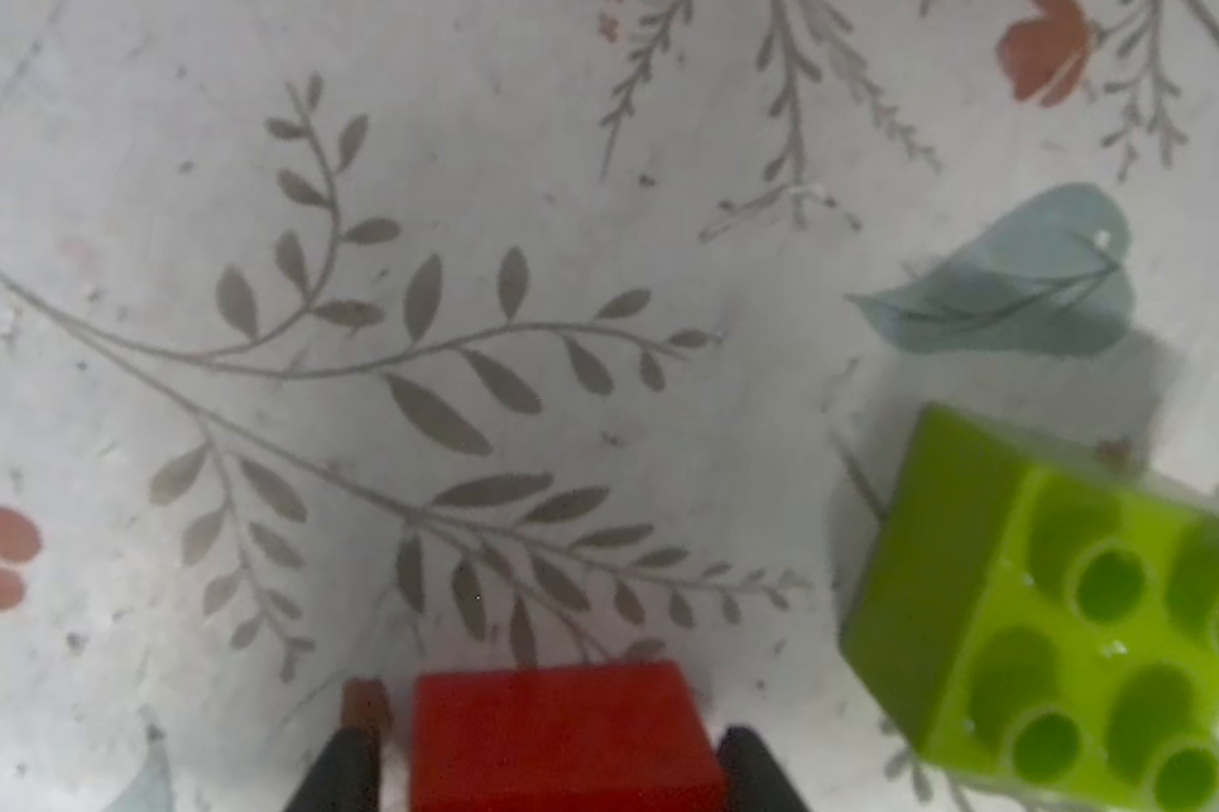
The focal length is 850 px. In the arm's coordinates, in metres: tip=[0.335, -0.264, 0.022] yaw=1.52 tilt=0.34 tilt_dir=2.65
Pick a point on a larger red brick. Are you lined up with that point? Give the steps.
Larger red brick: pixel (567, 778)
Where the gripper would land: (536, 770)
Gap right in the picture ~ 0.002 m
Gap up in the picture ~ 0.007 m
Picture right, in the arm's axes = (cos(yaw), sin(yaw)) = (cos(1.52), sin(1.52)) = (0.051, 0.999)
Picture up, in the arm's axes = (-sin(yaw), cos(yaw)) = (-0.999, 0.051)
Move = gap right * picture right + gap up * picture up = 0.002 * (0.051, 0.999) + 0.007 * (-0.999, 0.051) = (-0.007, 0.002) m
Target = tip + move = (0.335, -0.264) + (-0.007, 0.002) = (0.328, -0.262) m
Distance to move = sqrt((-0.007)**2 + 0.002**2) = 0.007 m
Lined up (within 0.02 m)? 0.007 < 0.02, so yes
